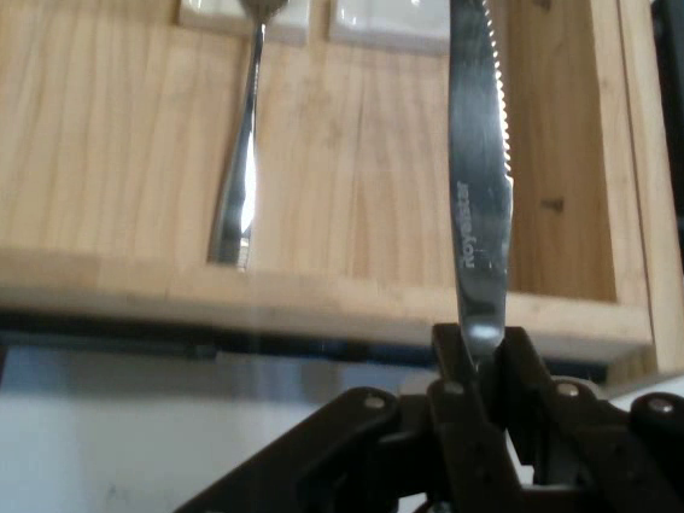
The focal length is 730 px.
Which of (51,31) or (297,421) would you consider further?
(51,31)

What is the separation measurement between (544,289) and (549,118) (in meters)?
0.096

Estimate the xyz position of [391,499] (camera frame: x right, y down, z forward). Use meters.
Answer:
(0.009, 0.045, 0.138)

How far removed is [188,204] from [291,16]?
0.423 ft

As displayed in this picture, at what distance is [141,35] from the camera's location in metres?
0.426

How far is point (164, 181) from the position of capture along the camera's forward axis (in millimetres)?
397

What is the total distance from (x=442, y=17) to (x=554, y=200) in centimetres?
13.9

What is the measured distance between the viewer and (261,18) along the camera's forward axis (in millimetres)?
423

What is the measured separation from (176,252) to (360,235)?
0.327 feet

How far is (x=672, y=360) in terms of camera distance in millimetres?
306

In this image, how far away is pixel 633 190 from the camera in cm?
33.6

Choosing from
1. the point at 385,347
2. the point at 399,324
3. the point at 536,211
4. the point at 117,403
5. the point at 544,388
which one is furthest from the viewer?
the point at 536,211

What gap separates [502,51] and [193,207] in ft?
0.721

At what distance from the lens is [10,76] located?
40.4 cm

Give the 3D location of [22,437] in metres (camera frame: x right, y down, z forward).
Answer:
(-0.155, 0.088, 0.360)

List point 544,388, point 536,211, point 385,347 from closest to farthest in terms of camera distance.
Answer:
point 544,388, point 385,347, point 536,211

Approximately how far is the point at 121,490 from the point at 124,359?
0.064 meters

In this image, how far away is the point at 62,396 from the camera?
37.0 cm

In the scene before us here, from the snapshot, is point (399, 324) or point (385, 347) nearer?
point (399, 324)

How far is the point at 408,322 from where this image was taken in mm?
295

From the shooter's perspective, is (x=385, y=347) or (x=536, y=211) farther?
(x=536, y=211)

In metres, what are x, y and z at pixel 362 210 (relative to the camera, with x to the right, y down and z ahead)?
(0.012, -0.026, 0.411)

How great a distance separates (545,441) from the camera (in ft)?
0.448
